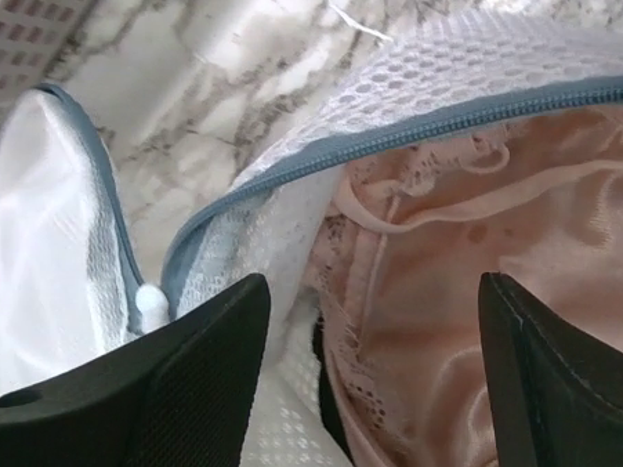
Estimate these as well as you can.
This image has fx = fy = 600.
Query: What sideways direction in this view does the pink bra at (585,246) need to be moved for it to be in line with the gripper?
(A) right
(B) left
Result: B
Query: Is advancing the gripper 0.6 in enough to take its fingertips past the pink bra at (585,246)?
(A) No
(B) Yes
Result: A
